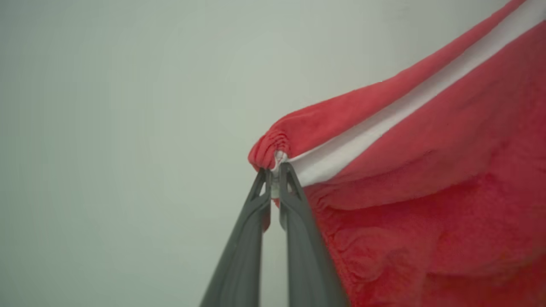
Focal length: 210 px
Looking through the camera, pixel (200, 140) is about 398 mm away.
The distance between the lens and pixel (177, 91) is 391 mm.
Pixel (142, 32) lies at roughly 373 mm from the camera.
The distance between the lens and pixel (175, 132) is 391 mm.
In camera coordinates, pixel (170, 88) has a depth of 389 mm.
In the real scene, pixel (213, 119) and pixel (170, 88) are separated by 99 mm, point to point.
